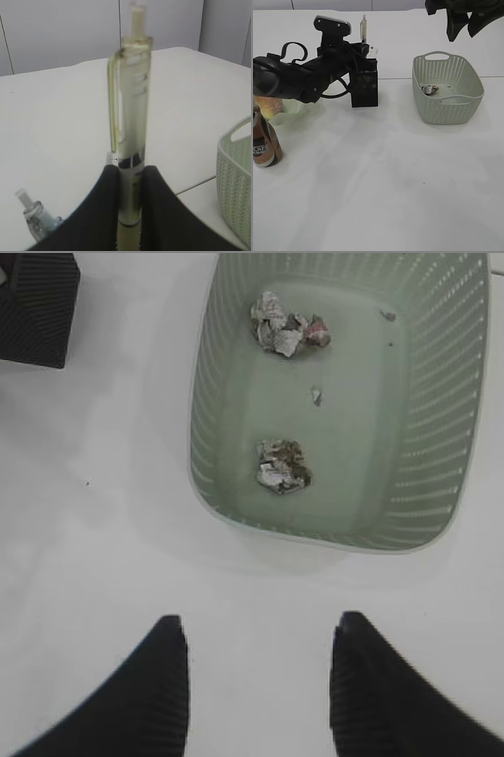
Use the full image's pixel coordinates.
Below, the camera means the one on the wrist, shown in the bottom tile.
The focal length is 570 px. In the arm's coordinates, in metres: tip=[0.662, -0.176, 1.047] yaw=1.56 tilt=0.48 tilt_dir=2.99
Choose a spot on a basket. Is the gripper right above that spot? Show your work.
Basket: at (447, 428)
Spot straight below the gripper: (221, 568)
Error right in the picture ≈ 0.135 m
Error up in the picture ≈ 0.085 m
Picture right, in the arm's axes = (cos(yaw), sin(yaw)) = (cos(1.56), sin(1.56)) = (0.011, 1.000)
Picture up, in the arm's axes = (-sin(yaw), cos(yaw)) = (-1.000, 0.011)
Move = error right × picture right + error up × picture up = 0.135 × (0.011, 1.000) + 0.085 × (-1.000, 0.011) = (-0.084, 0.136) m
New position = tip + move = (0.662, -0.176) + (-0.084, 0.136) = (0.578, -0.040) m
Distance to move = √((-0.084)² + 0.136²) = 0.160 m
Lined up (within 0.02 m)? 0.160 ≥ 0.02, so no
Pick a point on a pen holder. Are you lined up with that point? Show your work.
Pen holder: at (6, 306)
Spot straight below the gripper: (221, 568)
Error right in the picture ≈ -0.114 m
Error up in the picture ≈ 0.143 m
Picture right, in the arm's axes = (cos(yaw), sin(yaw)) = (cos(1.56), sin(1.56)) = (0.011, 1.000)
Picture up, in the arm's axes = (-sin(yaw), cos(yaw)) = (-1.000, 0.011)
Move = error right × picture right + error up × picture up = -0.114 × (0.011, 1.000) + 0.143 × (-1.000, 0.011) = (-0.144, -0.112) m
New position = tip + move = (0.662, -0.176) + (-0.144, -0.112) = (0.518, -0.288) m
Distance to move = √((-0.144)² + (-0.112)²) = 0.182 m
Lined up (within 0.02 m)? 0.182 ≥ 0.02, so no
